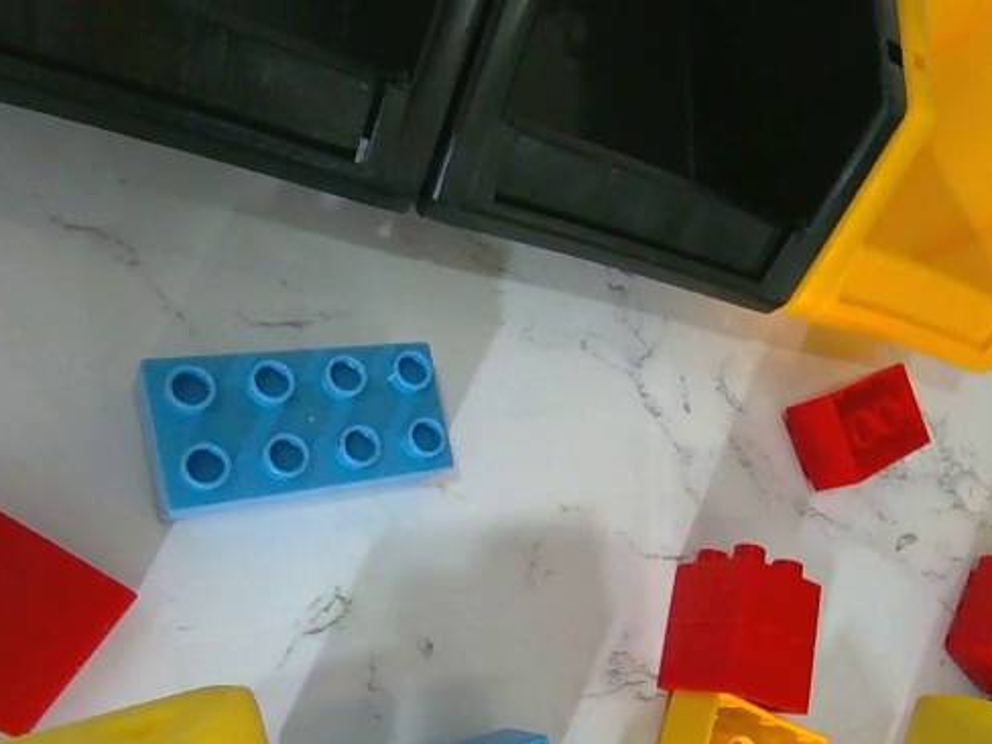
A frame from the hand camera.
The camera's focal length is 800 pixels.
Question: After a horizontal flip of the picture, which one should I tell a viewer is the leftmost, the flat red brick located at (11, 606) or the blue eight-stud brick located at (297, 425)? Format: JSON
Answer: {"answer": "the blue eight-stud brick"}

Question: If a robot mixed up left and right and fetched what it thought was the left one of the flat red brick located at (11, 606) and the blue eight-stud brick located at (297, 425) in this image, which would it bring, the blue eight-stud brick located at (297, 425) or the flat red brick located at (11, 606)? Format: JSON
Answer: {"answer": "the blue eight-stud brick"}

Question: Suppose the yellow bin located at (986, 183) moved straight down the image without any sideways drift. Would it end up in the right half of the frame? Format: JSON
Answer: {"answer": "yes"}

